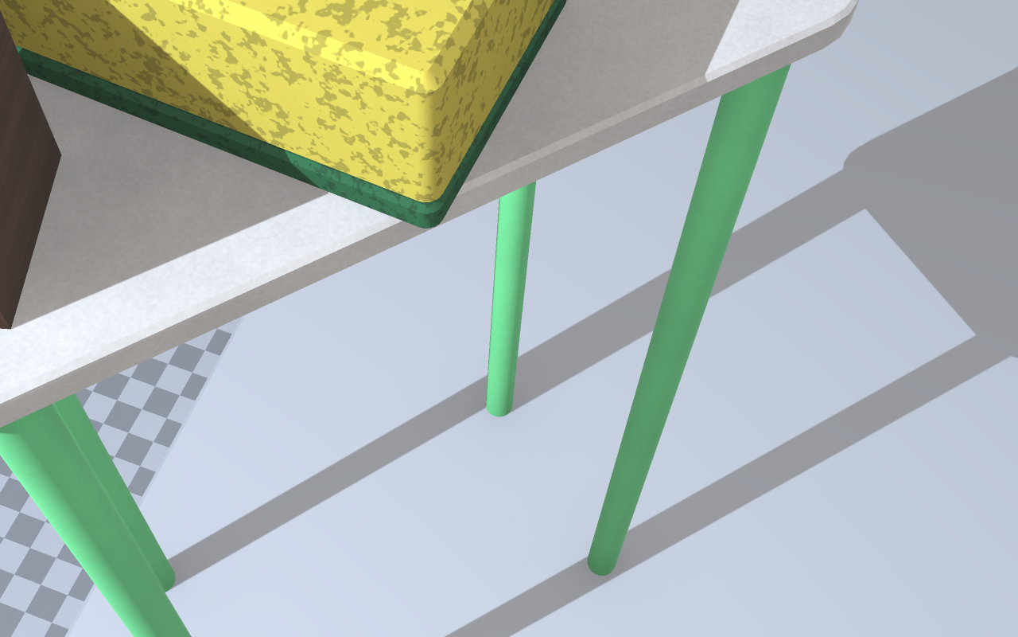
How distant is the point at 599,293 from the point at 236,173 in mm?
358

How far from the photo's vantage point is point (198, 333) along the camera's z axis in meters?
0.19

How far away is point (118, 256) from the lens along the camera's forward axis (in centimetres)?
19.3

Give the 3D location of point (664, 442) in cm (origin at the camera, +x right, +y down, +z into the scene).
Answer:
(6.4, 5.1, 51.6)

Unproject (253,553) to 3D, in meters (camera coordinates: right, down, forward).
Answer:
(-0.098, 0.090, 0.484)

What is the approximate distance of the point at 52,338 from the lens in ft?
0.61

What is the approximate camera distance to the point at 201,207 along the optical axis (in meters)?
0.20

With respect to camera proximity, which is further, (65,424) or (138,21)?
(65,424)

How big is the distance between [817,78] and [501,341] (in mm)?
253

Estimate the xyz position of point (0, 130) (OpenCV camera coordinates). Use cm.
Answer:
(-7.2, -2.6, 17.7)

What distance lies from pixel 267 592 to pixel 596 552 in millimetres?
125

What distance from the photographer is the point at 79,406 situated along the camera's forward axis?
35.1cm

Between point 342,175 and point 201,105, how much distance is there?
24 mm

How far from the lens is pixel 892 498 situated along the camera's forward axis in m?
0.51

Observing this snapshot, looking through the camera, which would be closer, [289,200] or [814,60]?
[289,200]

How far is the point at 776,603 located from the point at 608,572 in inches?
2.58

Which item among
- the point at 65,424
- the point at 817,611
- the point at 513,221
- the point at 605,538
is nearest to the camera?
the point at 65,424

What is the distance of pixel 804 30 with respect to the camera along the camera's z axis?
0.22 m

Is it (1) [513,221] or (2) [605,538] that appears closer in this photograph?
(1) [513,221]

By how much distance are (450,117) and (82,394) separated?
123.5 cm

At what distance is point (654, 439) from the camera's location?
0.38m

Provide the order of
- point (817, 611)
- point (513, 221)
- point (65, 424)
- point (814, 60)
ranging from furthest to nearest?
point (814, 60) > point (817, 611) > point (513, 221) > point (65, 424)

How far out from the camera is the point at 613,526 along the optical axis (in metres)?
0.44
